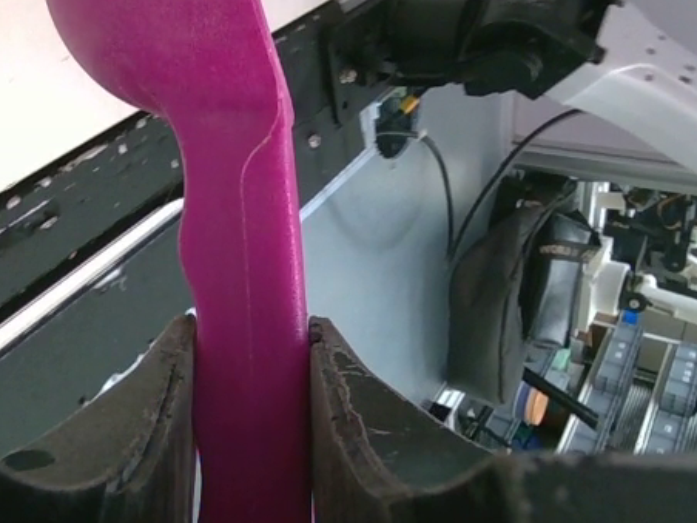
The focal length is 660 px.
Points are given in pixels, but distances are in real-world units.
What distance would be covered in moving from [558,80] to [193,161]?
1.268 ft

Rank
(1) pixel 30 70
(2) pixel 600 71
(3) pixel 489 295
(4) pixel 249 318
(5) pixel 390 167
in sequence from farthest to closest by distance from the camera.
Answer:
(3) pixel 489 295 → (5) pixel 390 167 → (2) pixel 600 71 → (1) pixel 30 70 → (4) pixel 249 318

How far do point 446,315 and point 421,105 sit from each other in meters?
0.280

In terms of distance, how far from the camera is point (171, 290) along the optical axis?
37.0 centimetres

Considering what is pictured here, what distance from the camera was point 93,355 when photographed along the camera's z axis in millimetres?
328

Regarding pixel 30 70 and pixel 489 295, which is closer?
pixel 30 70

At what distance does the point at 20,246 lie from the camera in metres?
0.279

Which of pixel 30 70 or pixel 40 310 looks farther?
pixel 40 310

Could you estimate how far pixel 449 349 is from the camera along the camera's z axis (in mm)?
807

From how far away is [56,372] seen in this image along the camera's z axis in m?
0.309

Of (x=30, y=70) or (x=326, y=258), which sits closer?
(x=30, y=70)

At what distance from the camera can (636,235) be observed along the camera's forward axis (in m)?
1.441

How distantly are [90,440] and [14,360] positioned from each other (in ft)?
0.801

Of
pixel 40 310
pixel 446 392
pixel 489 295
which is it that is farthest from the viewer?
pixel 446 392

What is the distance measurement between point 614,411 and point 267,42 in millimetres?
4858

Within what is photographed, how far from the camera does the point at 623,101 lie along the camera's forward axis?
45.7cm

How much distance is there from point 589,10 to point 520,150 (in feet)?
1.281

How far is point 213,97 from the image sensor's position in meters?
0.115

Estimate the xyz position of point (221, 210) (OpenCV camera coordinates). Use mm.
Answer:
(-23, -9, 119)

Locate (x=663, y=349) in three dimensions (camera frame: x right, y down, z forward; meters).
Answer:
(2.061, 0.579, 4.686)

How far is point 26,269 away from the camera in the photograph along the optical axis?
28.5 centimetres

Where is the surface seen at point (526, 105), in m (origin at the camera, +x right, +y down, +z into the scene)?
(0.213, -0.190, 0.835)
